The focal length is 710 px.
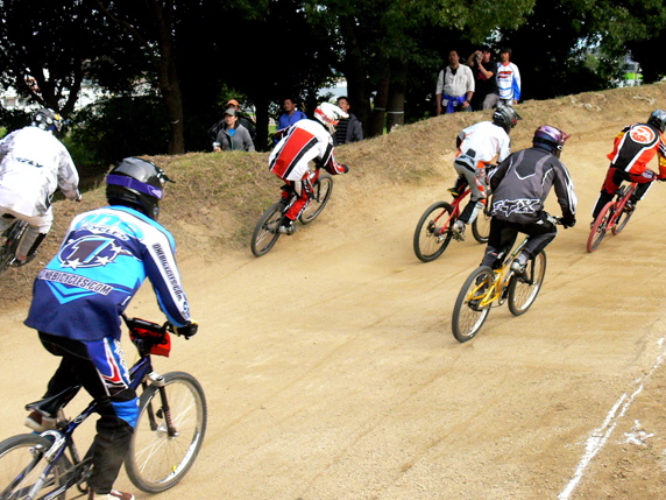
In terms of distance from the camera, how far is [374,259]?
10.4 metres

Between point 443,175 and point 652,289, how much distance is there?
5.69 m

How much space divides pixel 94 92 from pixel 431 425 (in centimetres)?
2200

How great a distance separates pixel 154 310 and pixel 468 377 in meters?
4.00

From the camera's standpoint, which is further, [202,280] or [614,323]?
[202,280]

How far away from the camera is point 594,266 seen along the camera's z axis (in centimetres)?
952

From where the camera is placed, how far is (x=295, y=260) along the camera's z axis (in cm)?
1030

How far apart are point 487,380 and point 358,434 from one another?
1429mm

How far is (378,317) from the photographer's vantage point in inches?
315

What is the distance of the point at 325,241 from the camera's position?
11.1 metres

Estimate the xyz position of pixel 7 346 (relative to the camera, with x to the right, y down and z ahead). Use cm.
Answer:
(-343, 102, 742)

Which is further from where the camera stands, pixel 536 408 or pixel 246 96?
pixel 246 96

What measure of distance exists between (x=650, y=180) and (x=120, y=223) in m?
8.58

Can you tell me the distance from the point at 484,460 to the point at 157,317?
15.2 feet

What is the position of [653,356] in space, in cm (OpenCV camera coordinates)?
(284, 94, 635)

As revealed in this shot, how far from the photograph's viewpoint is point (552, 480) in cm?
450

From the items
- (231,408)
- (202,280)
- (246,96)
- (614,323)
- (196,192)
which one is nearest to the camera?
(231,408)

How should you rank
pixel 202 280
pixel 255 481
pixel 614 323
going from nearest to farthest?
pixel 255 481
pixel 614 323
pixel 202 280

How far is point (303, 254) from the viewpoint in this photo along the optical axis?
415 inches

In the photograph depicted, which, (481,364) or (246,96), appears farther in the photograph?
(246,96)

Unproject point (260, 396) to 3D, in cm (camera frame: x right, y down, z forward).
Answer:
(-62, 125, 604)

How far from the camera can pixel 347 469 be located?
4843 millimetres

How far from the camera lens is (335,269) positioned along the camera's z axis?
392 inches
